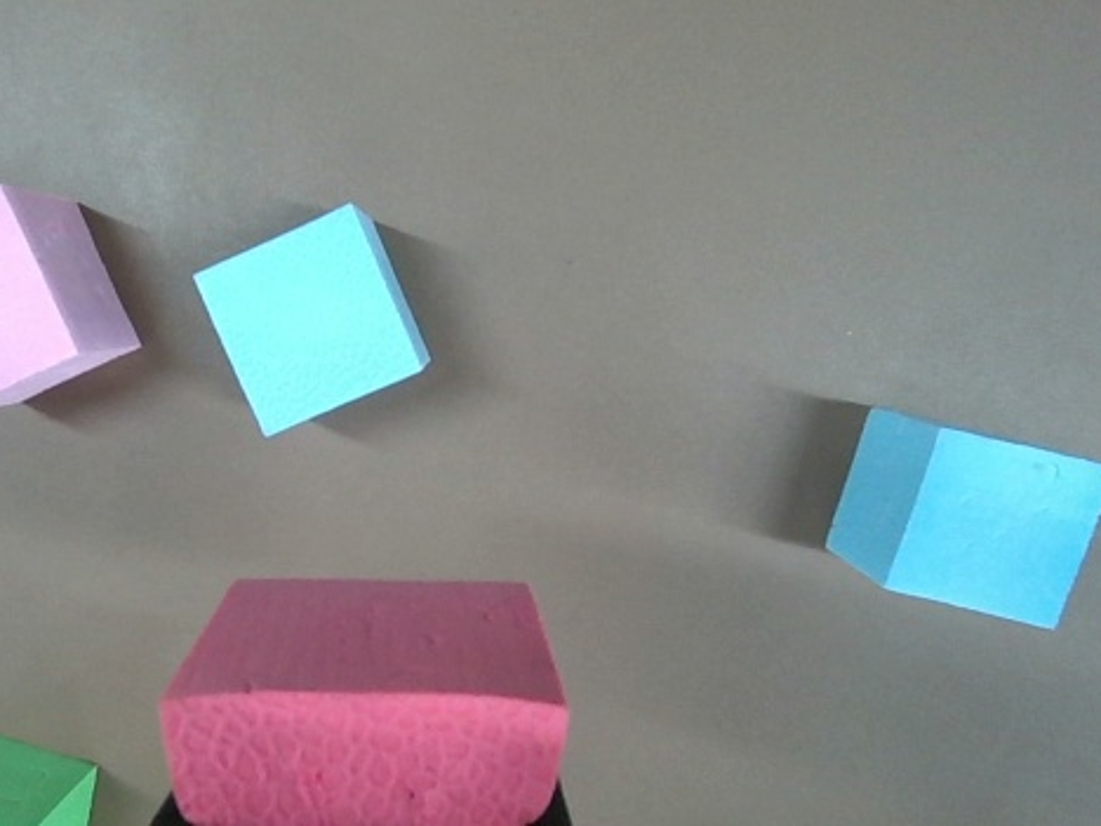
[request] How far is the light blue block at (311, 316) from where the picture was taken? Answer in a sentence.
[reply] The depth is 31 centimetres.
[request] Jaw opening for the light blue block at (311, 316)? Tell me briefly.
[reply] The light blue block at (311, 316): about 6 centimetres.
